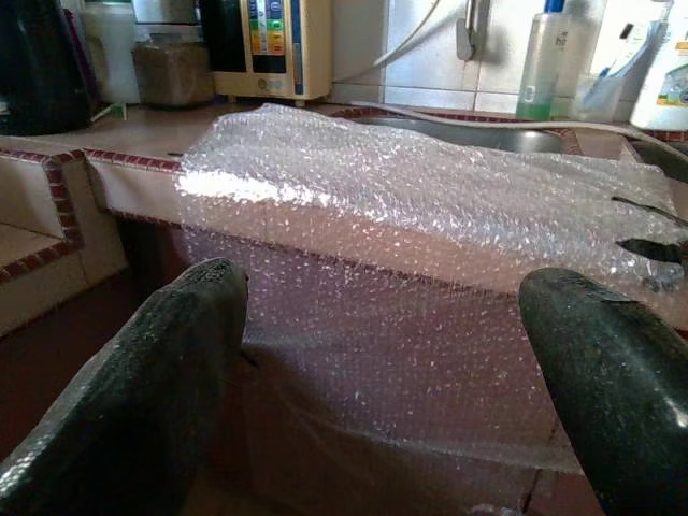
nearer to lens (the bubble wrap at [431, 194] / the spot at pixel [526, 129]): The bubble wrap at [431, 194]
depth at the spot at pixel [219, 180]: 450 millimeters
distance camera to the spot at pixel [426, 309]: 417 millimeters
the bubble wrap at [431, 194] → the spot at pixel [426, 309] length: 113 millimeters
farther of the spot at pixel [392, 423] and the spot at pixel [417, 87]: The spot at pixel [417, 87]
